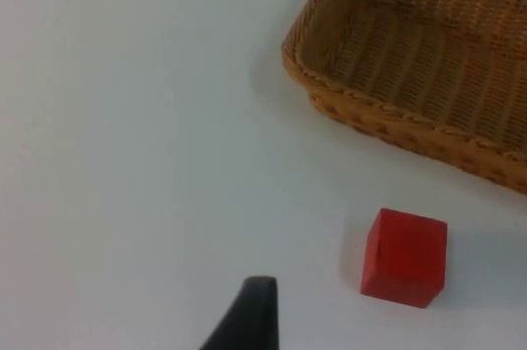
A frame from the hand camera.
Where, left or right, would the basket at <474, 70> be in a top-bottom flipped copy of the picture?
right

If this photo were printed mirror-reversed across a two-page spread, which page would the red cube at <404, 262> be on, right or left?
left

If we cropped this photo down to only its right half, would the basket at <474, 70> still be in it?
yes

